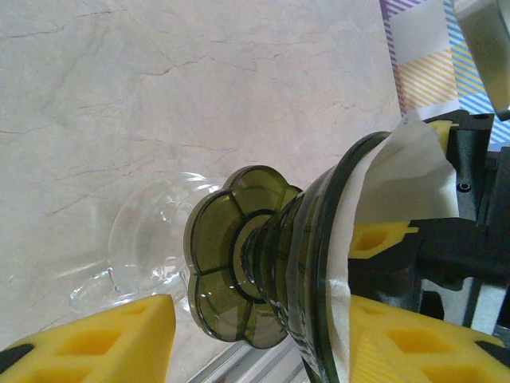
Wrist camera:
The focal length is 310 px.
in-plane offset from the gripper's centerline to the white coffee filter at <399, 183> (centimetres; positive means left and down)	[-5.8, -2.1]
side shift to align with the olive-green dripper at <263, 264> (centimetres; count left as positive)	-0.5
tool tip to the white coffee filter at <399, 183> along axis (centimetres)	4.4
